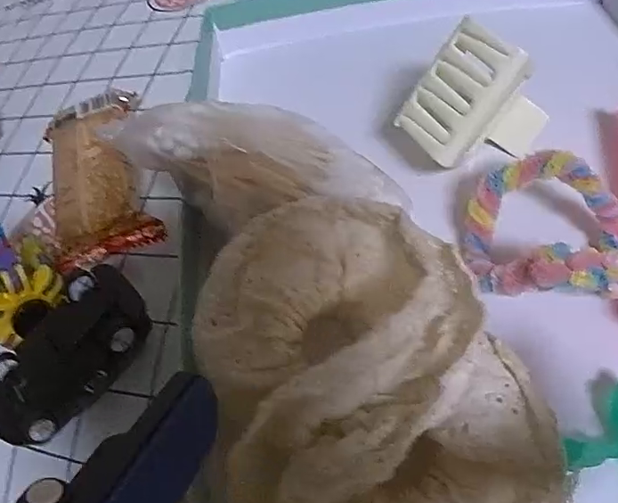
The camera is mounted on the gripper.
Q: what is the distance from camera to the spot at x=532, y=45 minus the distance to the spot at x=165, y=293
Report lengths in mm. Roughly is fine. Number only.
A: 40
Q: Any idea how far the spot at x=201, y=273 is from the large cream lacy fabric scrunchie at x=375, y=408 (mm)? Roughly is fine. Number only.
A: 84
Q: Distance, the spot at x=256, y=30 to the spot at x=78, y=357 (mm)? Roughly is fine. Number only.
A: 188
Q: Would the spot at x=201, y=273 be farther from the viewpoint than the large cream lacy fabric scrunchie at x=375, y=408? Answer yes or no.
A: Yes.
